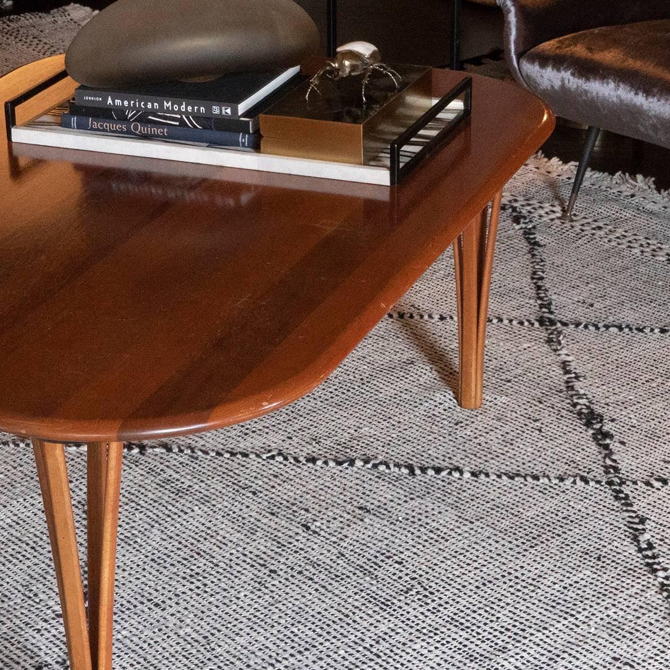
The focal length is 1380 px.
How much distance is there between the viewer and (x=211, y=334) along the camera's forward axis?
1315 mm

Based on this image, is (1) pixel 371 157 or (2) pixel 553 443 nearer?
(1) pixel 371 157

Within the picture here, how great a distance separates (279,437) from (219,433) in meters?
0.09

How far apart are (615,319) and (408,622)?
0.88m

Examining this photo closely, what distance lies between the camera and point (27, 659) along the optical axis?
5.26ft

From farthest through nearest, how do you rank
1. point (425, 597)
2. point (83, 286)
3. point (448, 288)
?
1. point (448, 288)
2. point (425, 597)
3. point (83, 286)

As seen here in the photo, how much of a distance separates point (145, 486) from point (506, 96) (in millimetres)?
752

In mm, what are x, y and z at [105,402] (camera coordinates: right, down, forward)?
(-201, 59, 1203)

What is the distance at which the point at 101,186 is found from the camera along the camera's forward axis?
5.44 feet

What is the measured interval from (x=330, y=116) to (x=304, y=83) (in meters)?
0.12

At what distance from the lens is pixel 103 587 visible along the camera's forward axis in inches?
51.8

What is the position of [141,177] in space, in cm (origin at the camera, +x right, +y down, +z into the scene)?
(-24, -19, 168)

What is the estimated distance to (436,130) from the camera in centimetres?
176

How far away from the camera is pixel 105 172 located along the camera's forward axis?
5.56 ft

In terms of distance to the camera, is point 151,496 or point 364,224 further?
point 151,496

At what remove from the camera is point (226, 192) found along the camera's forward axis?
1635mm

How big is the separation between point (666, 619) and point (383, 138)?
0.68m

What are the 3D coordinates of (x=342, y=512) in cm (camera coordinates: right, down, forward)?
(1, 24, 187)

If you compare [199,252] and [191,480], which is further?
[191,480]

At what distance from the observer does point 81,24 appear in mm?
3988

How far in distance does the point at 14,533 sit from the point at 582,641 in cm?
75

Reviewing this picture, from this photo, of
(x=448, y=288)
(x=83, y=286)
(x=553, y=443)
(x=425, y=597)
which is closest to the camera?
(x=83, y=286)

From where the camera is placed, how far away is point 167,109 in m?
1.72
